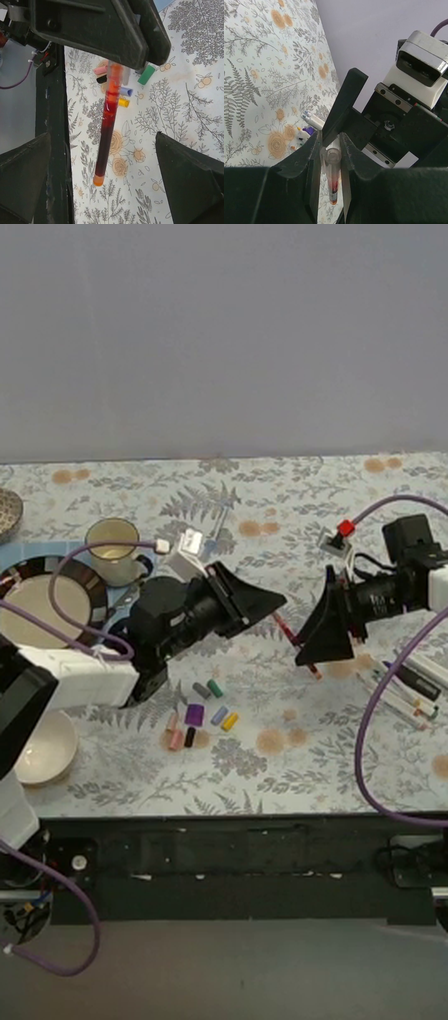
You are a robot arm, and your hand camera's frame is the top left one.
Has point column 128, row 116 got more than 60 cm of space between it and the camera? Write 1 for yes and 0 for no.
0
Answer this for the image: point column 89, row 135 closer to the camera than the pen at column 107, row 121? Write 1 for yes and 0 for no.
0
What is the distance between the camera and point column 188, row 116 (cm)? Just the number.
23.6
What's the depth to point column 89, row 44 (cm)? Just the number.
11.2
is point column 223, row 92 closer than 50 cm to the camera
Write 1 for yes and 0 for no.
1
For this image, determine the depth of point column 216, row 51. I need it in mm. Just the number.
232
